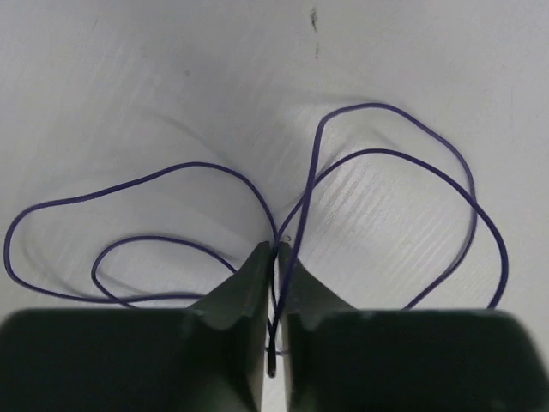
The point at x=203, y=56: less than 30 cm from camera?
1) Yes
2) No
1)
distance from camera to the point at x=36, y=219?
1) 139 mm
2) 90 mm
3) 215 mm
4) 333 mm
1)
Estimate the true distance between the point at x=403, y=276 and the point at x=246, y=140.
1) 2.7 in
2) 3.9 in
2)
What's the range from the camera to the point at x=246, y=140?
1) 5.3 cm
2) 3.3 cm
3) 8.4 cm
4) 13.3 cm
4)
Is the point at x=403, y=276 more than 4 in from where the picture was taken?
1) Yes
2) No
1)
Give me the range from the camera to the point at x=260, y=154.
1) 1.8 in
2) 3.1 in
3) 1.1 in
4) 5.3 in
4)
